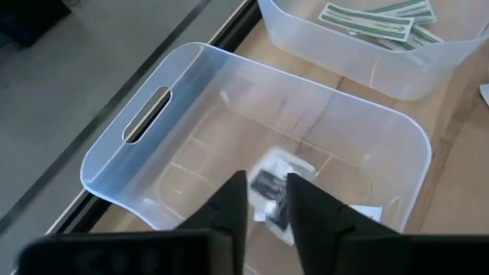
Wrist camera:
Counting only the direction the gripper points, the green-printed strip located at column 415, row 31 is ahead of the jaw tips by 177 mm.
Lining up the fingers on the greenish strip located at column 372, row 30 means moving them 120 mm to the right and 75 mm up.
Pointing the fingers straight at the green-printed strip located at column 415, row 31 calls for a shift of 162 mm to the right and 74 mm up.
Along the tool axis, the greenish strip located at column 372, row 30 sits beyond the tool tip by 183 mm.
